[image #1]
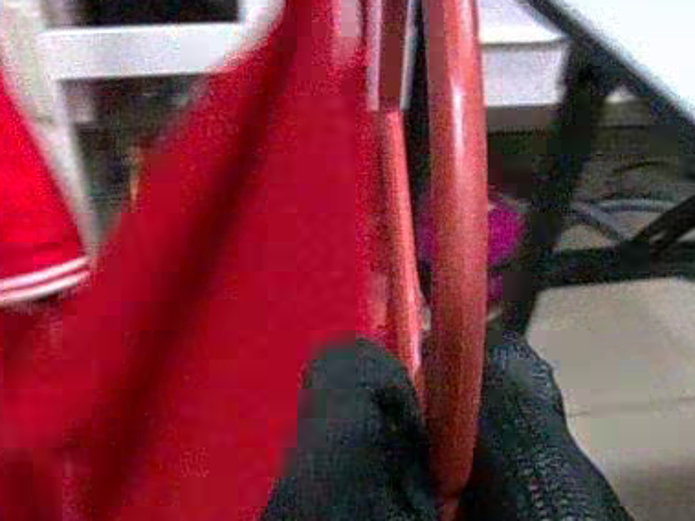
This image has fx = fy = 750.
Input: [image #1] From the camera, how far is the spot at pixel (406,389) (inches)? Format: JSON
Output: {"value_in": 2.9}
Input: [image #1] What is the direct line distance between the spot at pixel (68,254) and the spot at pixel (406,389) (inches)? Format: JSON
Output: {"value_in": 11.5}
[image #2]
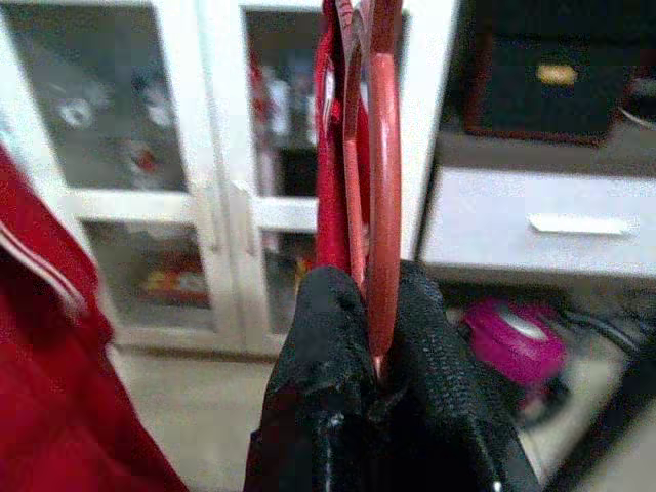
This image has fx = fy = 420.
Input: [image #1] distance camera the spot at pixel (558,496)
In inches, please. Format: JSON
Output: {"value_in": 2.4}
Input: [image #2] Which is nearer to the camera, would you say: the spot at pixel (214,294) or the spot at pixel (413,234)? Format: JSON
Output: {"value": "spot at pixel (413,234)"}
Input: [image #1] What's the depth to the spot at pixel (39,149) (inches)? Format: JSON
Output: {"value_in": 12.7}
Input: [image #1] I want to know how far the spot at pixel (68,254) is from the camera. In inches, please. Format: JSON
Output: {"value_in": 13.2}
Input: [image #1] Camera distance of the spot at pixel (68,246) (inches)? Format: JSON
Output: {"value_in": 13.1}
